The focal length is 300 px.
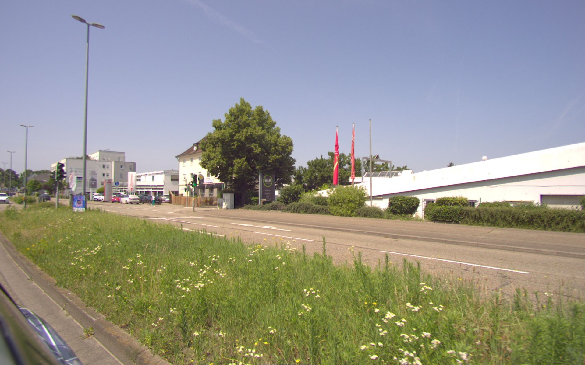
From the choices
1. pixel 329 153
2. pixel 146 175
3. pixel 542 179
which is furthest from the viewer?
pixel 146 175

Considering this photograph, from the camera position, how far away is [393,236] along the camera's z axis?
12.1 metres

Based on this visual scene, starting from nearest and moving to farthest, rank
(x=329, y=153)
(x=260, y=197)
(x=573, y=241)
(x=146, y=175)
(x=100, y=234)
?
(x=100, y=234) < (x=573, y=241) < (x=260, y=197) < (x=329, y=153) < (x=146, y=175)

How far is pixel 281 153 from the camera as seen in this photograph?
93.1ft

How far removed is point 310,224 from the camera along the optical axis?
15936 millimetres

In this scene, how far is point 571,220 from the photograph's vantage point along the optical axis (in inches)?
487

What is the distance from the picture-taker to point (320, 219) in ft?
59.3

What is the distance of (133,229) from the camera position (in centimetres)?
877

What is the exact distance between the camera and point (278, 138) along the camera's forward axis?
99.0 ft

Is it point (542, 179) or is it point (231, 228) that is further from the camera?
point (542, 179)

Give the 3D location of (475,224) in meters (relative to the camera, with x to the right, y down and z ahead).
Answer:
(9.13, 2.05, 14.83)

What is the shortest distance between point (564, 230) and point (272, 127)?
25.3 meters

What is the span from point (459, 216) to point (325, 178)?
28382mm

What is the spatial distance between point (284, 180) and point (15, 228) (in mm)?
23878

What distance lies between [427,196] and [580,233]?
1382 centimetres

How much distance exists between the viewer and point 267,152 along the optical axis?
96.5 feet

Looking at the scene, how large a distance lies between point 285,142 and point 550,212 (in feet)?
62.7

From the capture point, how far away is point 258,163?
28.0 meters

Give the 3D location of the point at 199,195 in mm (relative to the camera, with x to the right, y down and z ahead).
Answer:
(-16690, 2648, 57480)

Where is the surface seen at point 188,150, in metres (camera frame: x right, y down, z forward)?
(-21.23, -6.46, 64.54)

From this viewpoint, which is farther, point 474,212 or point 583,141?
point 583,141

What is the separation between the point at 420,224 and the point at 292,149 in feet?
54.1
